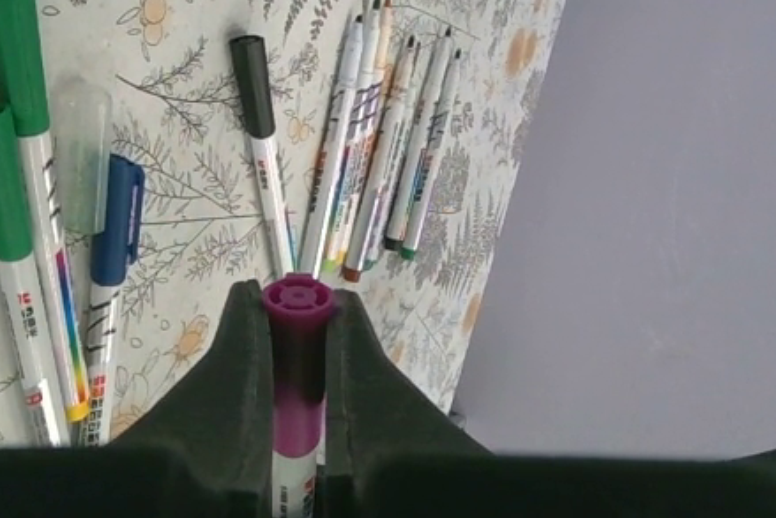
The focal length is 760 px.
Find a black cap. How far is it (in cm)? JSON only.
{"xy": [250, 55], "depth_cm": 27.3}
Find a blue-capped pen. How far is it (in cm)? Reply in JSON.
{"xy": [114, 243], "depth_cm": 23.5}
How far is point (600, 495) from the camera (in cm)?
3.3
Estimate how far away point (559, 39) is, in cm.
72.8
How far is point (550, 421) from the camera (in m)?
0.74
